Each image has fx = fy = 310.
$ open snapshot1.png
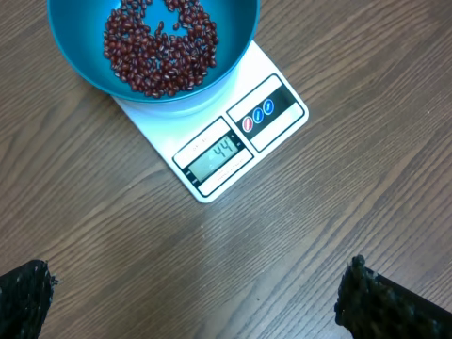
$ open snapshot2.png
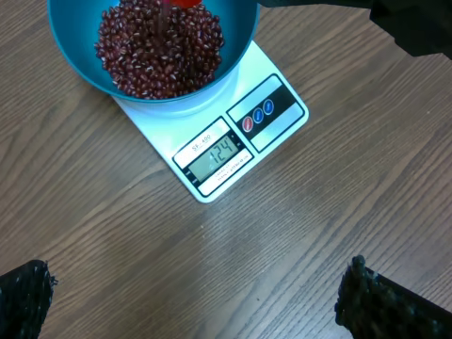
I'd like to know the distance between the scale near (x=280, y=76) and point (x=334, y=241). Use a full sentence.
The 3D distance between the scale near (x=280, y=76) and point (x=334, y=241) comes to 186 millimetres.
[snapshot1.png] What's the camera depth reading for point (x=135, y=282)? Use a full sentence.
The distance from the camera to point (x=135, y=282) is 313 millimetres.
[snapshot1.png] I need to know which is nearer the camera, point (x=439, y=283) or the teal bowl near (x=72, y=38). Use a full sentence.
Comparing how far point (x=439, y=283) and the teal bowl near (x=72, y=38) are from the camera, the nearer is the teal bowl near (x=72, y=38).
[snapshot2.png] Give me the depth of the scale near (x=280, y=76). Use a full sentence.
The scale near (x=280, y=76) has a depth from the camera of 328 millimetres.
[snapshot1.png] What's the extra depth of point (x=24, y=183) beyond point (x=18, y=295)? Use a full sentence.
With point (x=18, y=295) set to zero depth, point (x=24, y=183) sits at 233 millimetres.
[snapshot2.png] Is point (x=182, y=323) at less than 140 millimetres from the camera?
No
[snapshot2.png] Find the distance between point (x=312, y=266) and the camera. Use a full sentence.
Point (x=312, y=266) sits 336 millimetres from the camera.
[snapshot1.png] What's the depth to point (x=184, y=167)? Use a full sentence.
Measured from the camera, point (x=184, y=167) is 309 millimetres away.
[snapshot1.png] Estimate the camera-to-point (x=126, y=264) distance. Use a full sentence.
Point (x=126, y=264) has a depth from the camera of 314 millimetres.
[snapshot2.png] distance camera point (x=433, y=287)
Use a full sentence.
The z-distance from the camera to point (x=433, y=287) is 350 millimetres.
